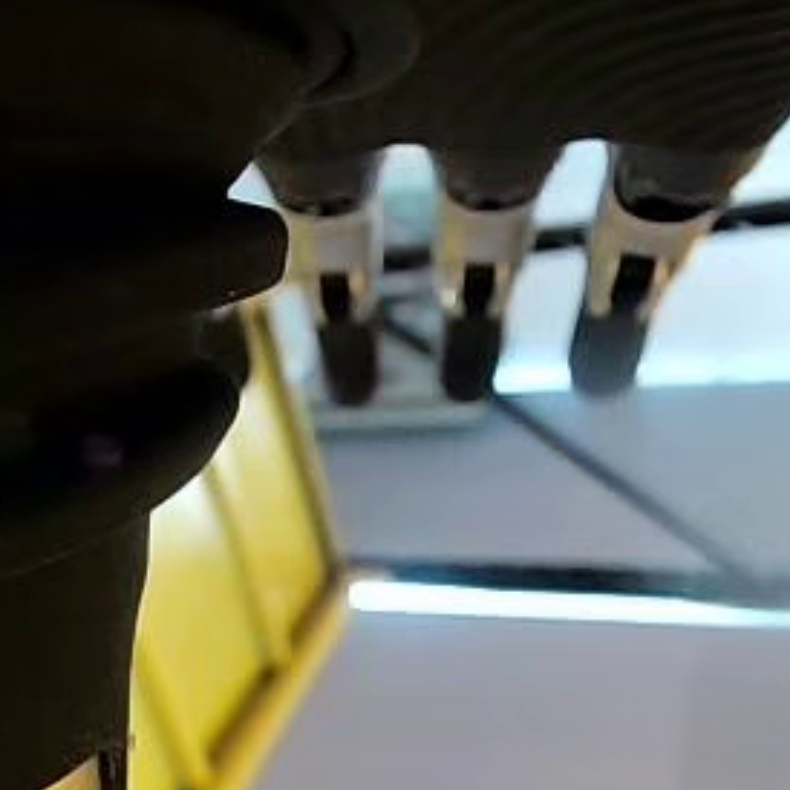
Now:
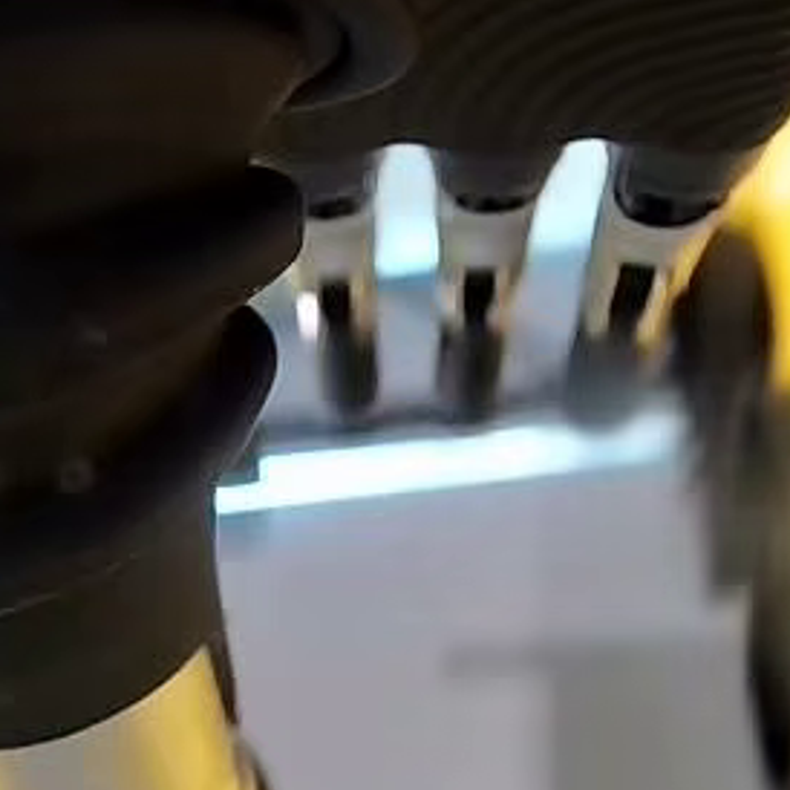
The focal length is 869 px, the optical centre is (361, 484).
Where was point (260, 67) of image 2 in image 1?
on the gripper
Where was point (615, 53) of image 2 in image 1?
on the gripper
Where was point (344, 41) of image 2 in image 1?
on the gripper
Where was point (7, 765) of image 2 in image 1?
on the gripper
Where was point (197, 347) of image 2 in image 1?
on the gripper
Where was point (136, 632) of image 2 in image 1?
on the gripper
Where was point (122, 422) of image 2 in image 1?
on the gripper
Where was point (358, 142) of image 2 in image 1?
on the gripper
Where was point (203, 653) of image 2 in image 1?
on the gripper
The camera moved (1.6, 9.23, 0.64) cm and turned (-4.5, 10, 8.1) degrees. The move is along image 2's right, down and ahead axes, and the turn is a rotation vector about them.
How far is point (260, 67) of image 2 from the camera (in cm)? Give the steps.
Same point in image 1: it moves with the camera, so can't triangulate
Depth by eye ≈ 5.7 cm
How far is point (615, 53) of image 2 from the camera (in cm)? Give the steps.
Same point in image 1: it moves with the camera, so can't triangulate
Depth by eye ≈ 7.7 cm
